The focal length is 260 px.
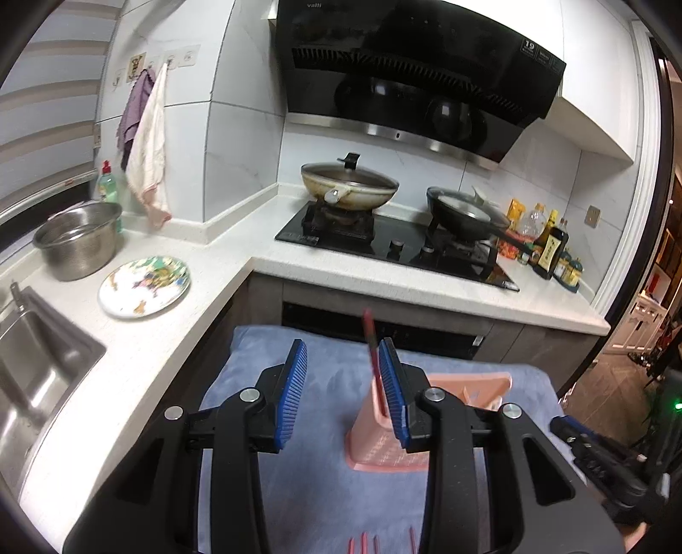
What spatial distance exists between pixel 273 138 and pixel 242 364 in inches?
33.39

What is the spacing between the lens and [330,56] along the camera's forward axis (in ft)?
2.010

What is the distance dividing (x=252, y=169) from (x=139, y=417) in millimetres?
785

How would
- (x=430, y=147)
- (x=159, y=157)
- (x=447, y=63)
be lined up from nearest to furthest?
(x=159, y=157) < (x=447, y=63) < (x=430, y=147)

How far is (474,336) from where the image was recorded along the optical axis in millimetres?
682

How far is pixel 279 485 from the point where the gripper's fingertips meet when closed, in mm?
261

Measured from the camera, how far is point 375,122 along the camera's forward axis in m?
0.861

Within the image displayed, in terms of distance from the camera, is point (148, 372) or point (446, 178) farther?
point (446, 178)

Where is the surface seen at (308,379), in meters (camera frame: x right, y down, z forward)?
(-0.053, 0.166, 0.400)

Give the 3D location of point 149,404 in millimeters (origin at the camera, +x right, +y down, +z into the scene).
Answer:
(-256, 170, 248)

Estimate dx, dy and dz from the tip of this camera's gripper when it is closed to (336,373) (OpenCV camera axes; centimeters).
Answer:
(-0.8, 12.8, 29.1)

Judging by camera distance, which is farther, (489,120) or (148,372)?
(489,120)

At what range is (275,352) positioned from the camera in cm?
43.2

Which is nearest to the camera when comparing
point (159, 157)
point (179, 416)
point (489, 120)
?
point (179, 416)

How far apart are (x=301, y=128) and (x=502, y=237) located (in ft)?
2.840

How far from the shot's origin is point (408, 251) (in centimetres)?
78.0

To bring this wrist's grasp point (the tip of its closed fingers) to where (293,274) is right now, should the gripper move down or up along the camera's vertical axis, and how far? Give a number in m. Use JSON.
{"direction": "up", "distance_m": 0.040}

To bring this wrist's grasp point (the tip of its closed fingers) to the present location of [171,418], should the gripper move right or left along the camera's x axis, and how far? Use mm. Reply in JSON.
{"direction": "left", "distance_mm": 53}

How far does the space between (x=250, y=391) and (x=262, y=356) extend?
1.218ft

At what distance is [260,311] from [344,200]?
0.392 meters

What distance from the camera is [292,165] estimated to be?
3.446 ft

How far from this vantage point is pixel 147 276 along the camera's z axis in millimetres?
429

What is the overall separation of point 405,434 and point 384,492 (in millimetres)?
303

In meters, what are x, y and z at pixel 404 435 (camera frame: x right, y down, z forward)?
(0.018, 0.045, 0.063)

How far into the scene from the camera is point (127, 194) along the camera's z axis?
54.7 centimetres

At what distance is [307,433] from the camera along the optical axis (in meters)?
0.316

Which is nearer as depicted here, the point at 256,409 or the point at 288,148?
the point at 256,409
